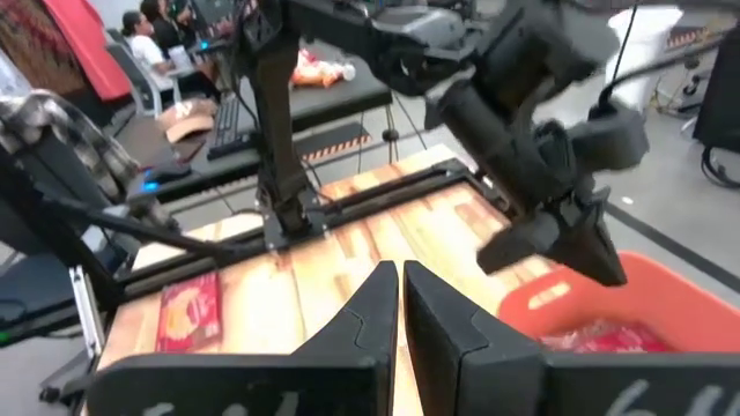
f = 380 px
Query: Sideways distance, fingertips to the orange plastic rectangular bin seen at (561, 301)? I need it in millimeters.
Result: right by 210
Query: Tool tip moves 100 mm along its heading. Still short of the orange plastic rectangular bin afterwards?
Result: yes
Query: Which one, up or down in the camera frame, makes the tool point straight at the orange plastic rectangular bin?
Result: down
